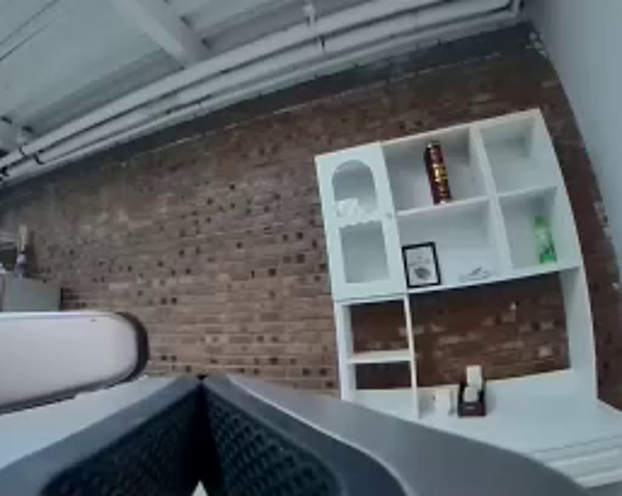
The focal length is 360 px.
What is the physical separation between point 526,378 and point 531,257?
0.539 meters

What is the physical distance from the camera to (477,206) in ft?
5.261

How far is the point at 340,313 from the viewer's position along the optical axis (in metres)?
1.608

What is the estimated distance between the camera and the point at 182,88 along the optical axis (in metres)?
2.003

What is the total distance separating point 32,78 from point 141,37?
0.984 meters

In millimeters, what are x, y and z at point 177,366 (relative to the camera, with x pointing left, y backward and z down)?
(785, -2110, 750)

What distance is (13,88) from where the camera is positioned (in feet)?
6.580

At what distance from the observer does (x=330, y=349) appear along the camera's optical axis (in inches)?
75.17

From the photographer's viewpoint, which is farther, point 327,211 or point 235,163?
point 235,163

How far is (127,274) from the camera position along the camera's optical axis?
2.296 metres

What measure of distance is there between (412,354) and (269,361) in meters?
0.798

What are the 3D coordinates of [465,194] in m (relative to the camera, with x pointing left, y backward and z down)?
(-0.744, -1.751, -0.239)

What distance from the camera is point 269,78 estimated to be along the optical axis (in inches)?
79.25

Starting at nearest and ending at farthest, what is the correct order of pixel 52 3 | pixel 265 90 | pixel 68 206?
pixel 52 3
pixel 265 90
pixel 68 206

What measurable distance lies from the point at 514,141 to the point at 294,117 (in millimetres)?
1201

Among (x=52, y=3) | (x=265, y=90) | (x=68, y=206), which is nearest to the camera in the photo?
(x=52, y=3)

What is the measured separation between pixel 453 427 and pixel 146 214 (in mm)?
2133

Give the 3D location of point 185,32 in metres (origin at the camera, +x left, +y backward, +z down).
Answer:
(0.702, -1.857, -1.295)

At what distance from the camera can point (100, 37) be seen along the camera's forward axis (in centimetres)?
180.3

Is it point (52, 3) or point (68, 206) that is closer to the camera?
point (52, 3)

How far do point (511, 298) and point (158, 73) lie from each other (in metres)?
2.483

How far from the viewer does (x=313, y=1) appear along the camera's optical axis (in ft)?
6.264

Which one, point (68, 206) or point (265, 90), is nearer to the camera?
point (265, 90)
